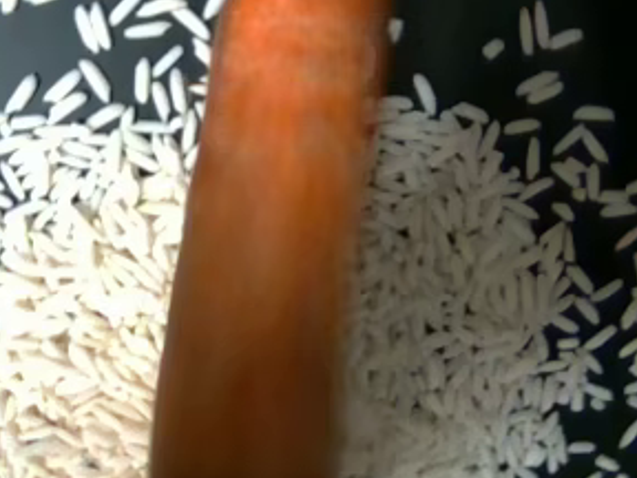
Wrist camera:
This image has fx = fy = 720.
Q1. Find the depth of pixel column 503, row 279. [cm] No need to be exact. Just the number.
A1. 13

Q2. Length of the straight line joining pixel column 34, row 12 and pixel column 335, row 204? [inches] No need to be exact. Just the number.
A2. 2

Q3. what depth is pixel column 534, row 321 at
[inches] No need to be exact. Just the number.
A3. 5

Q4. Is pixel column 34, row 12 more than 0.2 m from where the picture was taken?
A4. No.

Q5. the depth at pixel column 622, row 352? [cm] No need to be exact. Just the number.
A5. 14

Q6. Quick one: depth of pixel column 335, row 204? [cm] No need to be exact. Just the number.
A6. 9

